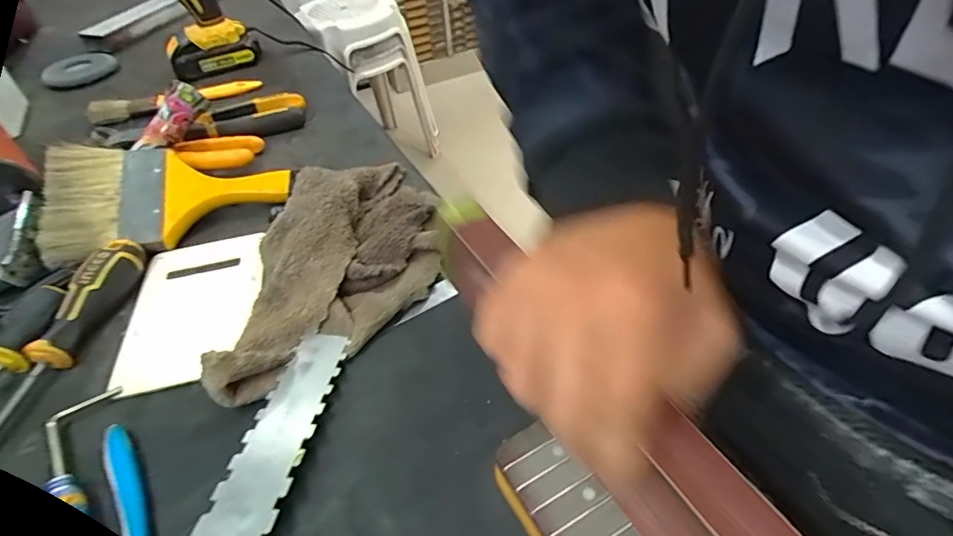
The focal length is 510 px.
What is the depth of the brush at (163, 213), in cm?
44.3
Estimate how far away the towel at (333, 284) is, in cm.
37.8
